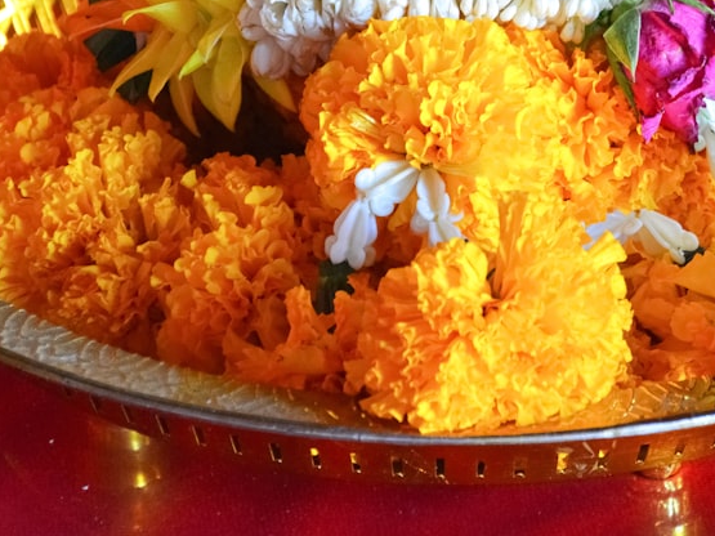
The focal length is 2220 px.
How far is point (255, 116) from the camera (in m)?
0.546
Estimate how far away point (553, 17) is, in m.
0.499
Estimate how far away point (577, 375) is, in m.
0.456
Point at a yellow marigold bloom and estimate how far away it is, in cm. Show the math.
Pixel: (499, 326)
Edges: (351, 376), (621, 281)
Apparent size = √((621 - 351)² + (376 - 281)²) = 286 px
Physical size ≈ 5.9 cm
Depth = focal length × physical size / apparent size = 2220 × 5.9 / 286 = 45.8 cm
